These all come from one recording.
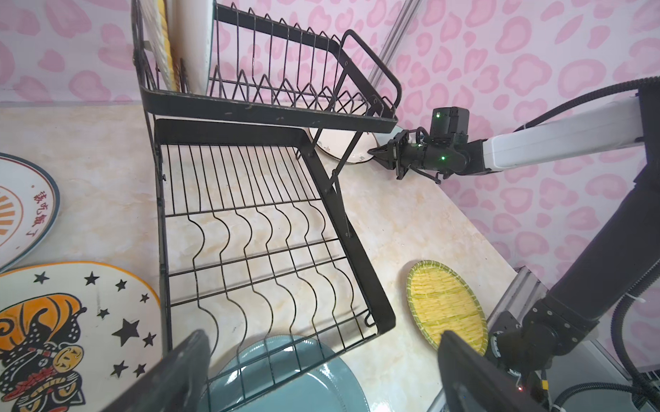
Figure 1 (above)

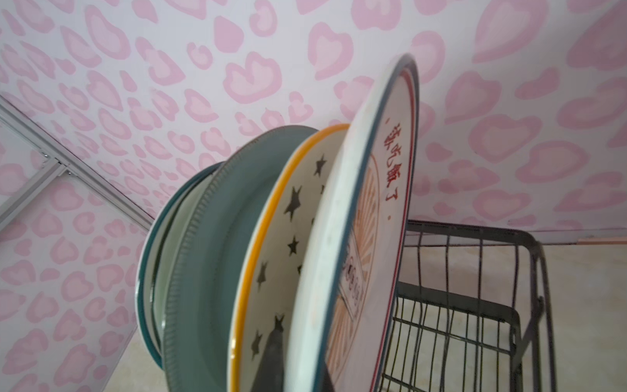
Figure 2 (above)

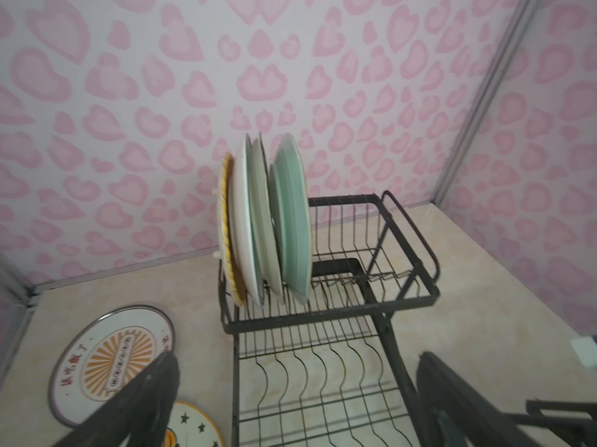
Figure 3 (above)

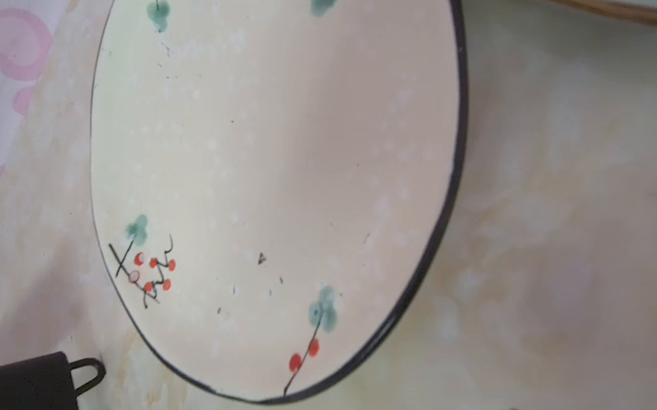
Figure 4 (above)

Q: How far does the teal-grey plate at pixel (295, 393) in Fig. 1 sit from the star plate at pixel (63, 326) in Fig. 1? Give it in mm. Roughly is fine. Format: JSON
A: {"answer_mm": 271}
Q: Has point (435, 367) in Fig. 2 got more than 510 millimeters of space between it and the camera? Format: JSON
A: {"answer": false}
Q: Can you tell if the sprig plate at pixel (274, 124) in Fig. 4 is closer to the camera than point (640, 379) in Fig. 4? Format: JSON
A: {"answer": false}
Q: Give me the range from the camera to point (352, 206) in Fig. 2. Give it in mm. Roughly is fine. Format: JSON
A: {"answer_mm": 69}
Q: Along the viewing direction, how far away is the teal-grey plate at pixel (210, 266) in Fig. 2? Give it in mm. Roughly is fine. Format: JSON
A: {"answer_mm": 136}
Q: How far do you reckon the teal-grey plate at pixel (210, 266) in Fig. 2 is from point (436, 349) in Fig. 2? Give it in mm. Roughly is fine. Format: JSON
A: {"answer_mm": 401}
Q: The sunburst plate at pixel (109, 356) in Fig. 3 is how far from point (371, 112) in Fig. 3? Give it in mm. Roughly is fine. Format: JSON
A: {"answer_mm": 746}
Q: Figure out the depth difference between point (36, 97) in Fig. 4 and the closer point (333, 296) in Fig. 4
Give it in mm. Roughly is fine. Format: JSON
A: {"answer_mm": 170}
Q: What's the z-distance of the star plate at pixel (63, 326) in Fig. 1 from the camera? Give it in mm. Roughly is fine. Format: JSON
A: {"answer_mm": 245}
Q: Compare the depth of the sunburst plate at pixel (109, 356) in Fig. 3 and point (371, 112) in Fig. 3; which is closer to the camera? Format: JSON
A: {"answer": "sunburst plate at pixel (109, 356) in Fig. 3"}
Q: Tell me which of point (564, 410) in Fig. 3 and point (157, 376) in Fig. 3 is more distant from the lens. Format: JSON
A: {"answer": "point (564, 410) in Fig. 3"}
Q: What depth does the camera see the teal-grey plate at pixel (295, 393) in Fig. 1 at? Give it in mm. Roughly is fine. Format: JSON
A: {"answer_mm": 296}
